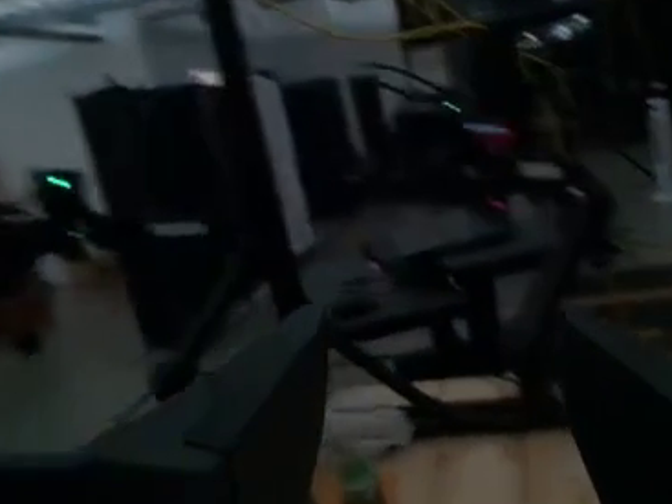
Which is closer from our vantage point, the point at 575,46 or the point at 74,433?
the point at 74,433

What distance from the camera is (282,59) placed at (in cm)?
534.1

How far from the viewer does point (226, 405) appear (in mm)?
70

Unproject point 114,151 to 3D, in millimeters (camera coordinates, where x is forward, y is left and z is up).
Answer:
(3625, 1299, 601)

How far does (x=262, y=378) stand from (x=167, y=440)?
17 millimetres

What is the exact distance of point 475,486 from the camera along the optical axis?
0.814 meters

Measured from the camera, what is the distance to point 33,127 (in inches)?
206.23

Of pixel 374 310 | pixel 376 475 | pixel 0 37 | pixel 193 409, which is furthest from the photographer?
pixel 0 37

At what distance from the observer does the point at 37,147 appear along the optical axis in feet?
17.294

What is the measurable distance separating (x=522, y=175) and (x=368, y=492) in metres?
0.474

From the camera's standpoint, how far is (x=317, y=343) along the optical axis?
9.4 cm

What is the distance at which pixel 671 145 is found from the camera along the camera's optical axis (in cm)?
464.1

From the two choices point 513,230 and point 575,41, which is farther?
point 575,41

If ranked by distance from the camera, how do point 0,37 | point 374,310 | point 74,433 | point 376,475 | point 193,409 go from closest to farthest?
point 193,409 < point 376,475 < point 374,310 < point 74,433 < point 0,37

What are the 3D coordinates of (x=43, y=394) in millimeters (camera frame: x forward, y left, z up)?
(3757, 1736, -849)

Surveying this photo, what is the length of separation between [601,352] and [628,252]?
4.054 meters

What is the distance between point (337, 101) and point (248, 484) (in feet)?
17.516

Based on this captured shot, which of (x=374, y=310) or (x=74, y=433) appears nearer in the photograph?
(x=374, y=310)

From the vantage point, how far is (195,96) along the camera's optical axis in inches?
147.44

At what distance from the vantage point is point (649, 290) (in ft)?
10.071

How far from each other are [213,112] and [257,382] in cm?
383.0

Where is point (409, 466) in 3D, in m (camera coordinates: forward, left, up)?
(0.895, -0.112, -0.320)

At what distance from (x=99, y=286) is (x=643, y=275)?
464.2 cm
